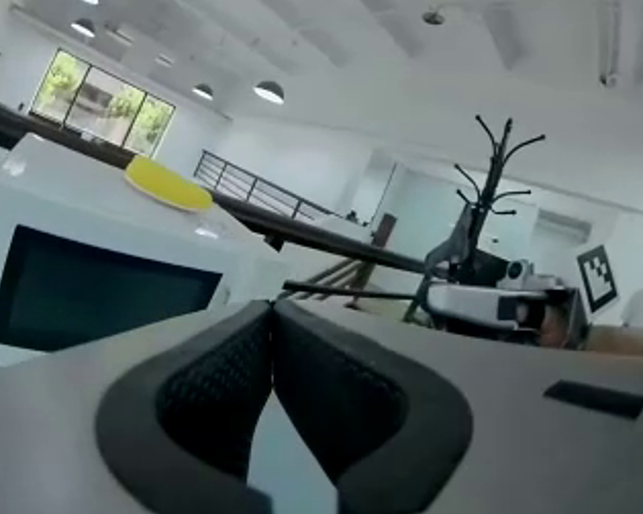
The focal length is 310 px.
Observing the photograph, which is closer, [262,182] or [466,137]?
[466,137]

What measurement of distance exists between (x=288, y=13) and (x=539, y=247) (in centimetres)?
528.0

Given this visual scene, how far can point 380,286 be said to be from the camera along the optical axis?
494.6 cm

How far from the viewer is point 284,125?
5.544m

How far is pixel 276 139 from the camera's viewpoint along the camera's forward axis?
5.600 m

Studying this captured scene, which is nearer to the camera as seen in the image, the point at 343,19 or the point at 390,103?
the point at 343,19

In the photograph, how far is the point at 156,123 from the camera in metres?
5.132

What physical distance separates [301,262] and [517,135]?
3143 millimetres

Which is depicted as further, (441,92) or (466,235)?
(441,92)

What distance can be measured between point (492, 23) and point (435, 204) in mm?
2882

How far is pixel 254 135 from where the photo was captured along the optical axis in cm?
576.8

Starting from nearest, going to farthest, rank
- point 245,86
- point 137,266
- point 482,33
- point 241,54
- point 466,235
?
point 137,266 < point 466,235 < point 482,33 < point 241,54 < point 245,86

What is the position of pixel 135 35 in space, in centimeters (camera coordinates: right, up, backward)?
(-363.7, 417.6, -424.7)

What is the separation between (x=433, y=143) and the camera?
13.713ft

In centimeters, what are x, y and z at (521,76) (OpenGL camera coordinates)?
(272.3, 210.3, -328.4)

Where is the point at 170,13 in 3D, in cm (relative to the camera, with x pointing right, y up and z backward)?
(-271.7, 433.7, -395.9)

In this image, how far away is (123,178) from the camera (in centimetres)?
45.6

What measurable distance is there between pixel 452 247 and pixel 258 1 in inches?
173.83

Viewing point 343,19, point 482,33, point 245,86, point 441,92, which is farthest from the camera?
point 245,86

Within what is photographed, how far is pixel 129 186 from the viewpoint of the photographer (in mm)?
434

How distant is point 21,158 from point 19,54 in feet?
23.677

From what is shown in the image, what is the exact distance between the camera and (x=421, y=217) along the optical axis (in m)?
5.055

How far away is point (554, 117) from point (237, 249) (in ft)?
14.484
